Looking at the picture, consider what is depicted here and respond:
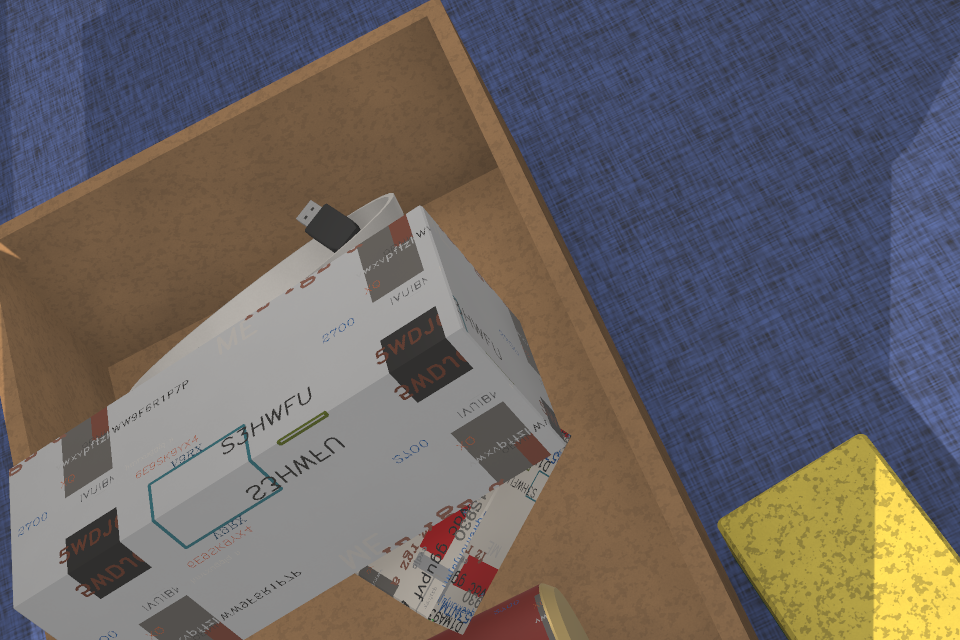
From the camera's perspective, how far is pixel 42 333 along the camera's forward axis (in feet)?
2.95

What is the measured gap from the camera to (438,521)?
0.71 metres

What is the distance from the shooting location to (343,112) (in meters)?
0.90

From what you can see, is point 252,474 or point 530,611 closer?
point 252,474

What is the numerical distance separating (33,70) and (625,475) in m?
0.52

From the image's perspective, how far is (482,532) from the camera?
720mm

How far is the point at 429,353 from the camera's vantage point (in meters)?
0.66

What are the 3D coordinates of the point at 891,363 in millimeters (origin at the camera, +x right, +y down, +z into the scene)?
(186, 20, 816)

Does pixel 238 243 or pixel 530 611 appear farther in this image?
pixel 238 243

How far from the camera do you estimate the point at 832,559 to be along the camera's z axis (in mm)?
739

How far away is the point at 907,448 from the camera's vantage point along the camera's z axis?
790 mm

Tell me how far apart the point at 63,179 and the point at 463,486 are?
469 millimetres

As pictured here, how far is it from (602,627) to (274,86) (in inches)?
11.97

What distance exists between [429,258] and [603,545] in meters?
0.19

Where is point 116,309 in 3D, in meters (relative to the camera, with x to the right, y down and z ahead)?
(-0.190, -0.005, 0.947)

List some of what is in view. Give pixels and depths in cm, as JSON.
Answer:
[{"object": "box", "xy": [283, 451], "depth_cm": 67.1}]

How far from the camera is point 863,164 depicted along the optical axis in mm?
881
